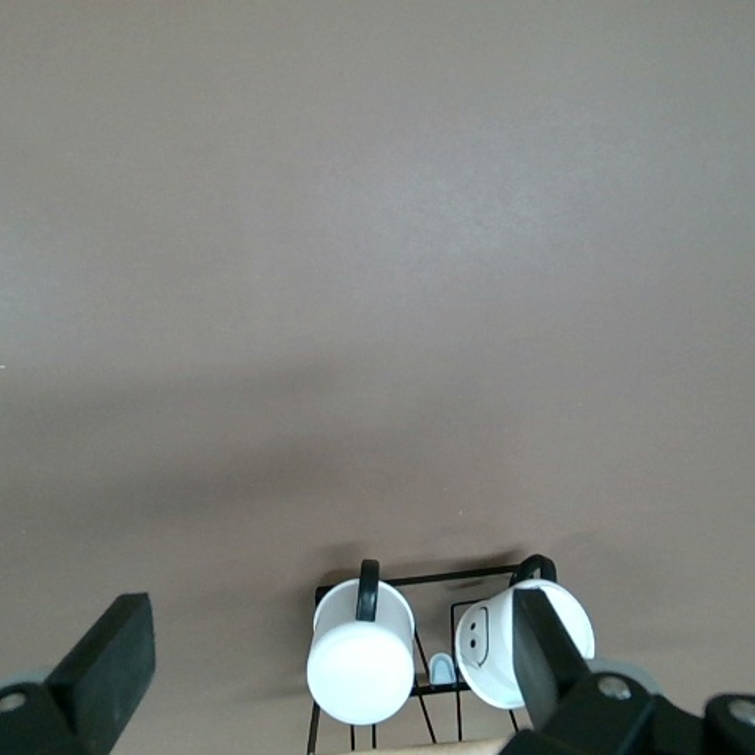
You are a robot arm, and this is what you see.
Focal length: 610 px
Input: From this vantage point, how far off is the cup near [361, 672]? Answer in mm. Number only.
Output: 487
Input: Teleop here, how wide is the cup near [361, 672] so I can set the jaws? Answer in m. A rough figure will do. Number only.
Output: 0.08
